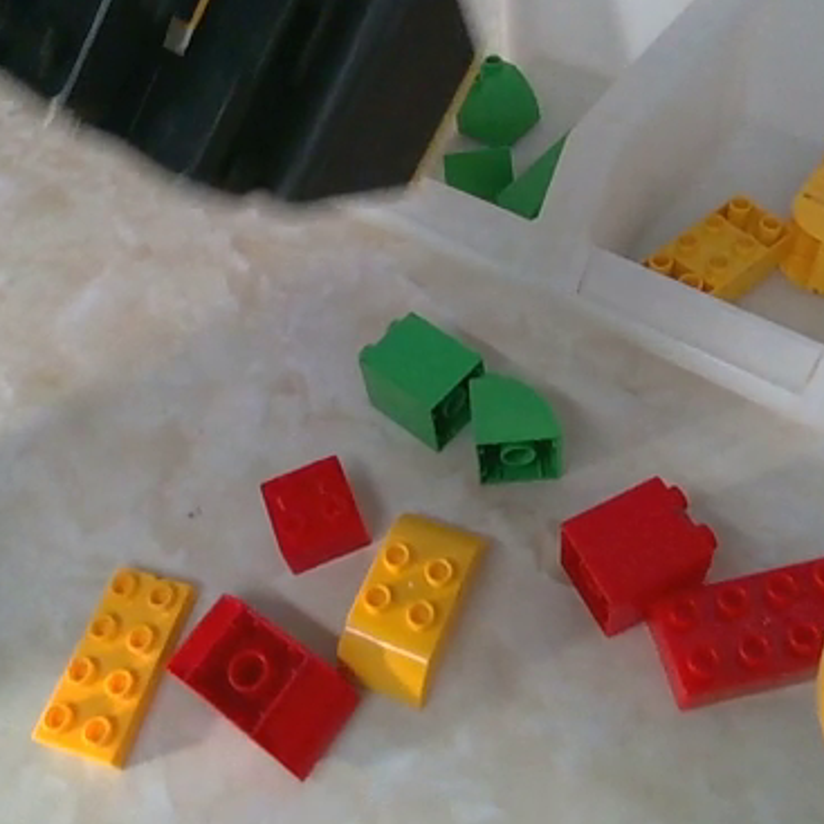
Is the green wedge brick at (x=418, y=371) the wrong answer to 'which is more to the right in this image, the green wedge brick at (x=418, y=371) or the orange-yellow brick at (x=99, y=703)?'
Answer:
No.
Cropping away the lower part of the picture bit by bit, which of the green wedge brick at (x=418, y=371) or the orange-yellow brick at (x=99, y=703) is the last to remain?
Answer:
The green wedge brick.
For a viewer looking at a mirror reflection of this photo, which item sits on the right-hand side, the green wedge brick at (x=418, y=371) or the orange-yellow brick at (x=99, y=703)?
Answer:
The orange-yellow brick.
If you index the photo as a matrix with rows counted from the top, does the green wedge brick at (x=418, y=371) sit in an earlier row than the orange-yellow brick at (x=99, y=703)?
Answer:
Yes.
